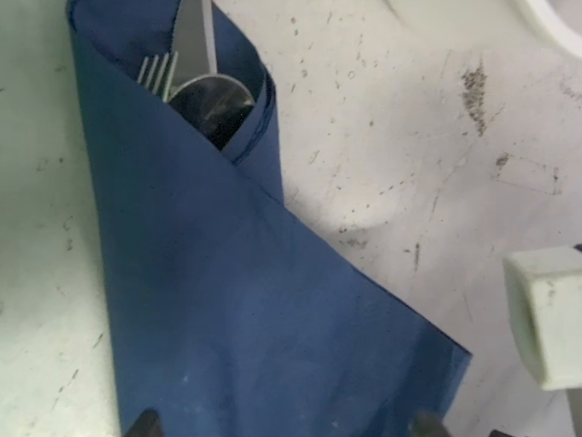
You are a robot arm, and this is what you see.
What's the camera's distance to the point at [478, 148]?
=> 8.7 inches.
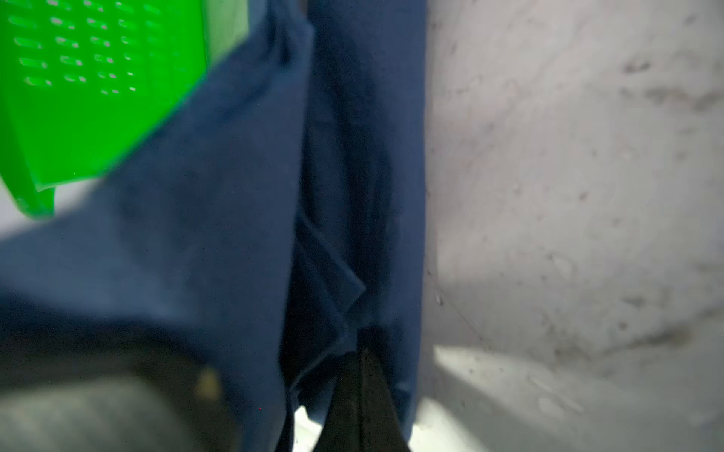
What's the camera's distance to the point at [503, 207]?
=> 2.6 inches.
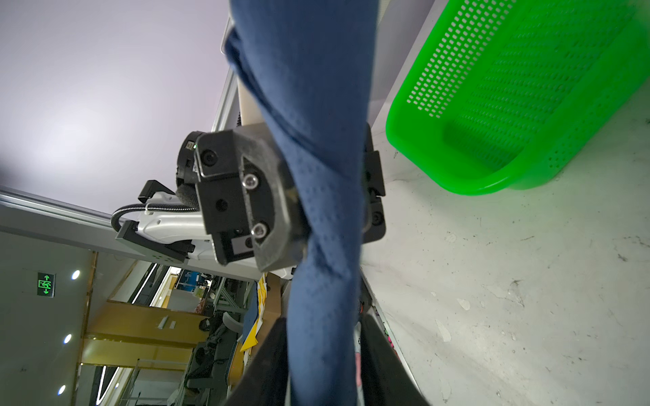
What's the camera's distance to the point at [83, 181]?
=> 24.5 inches.
